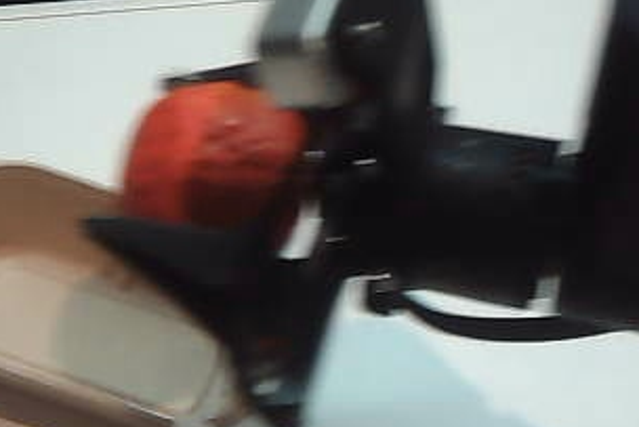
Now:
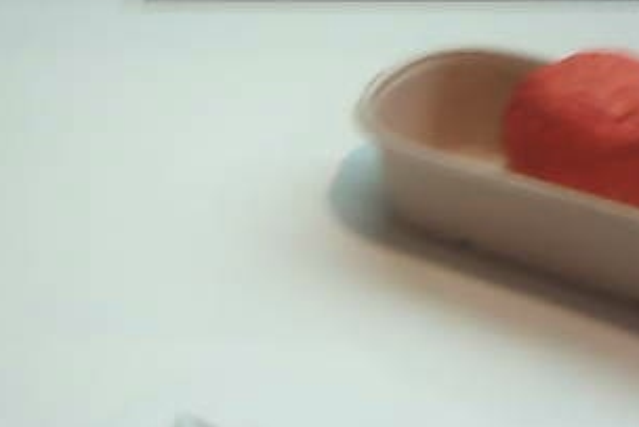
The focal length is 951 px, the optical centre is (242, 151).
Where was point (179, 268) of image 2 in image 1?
out of view
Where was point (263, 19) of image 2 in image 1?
out of view
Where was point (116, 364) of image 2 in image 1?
out of view
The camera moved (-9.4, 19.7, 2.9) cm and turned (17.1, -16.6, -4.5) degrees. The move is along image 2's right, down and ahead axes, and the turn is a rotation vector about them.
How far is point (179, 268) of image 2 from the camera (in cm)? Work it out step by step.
Match in image 1: out of view, so can't triangulate
Depth by eye ~ 38.5 cm
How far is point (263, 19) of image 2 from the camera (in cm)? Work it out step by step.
Match in image 1: out of view, so can't triangulate
Depth by eye ~ 60.9 cm
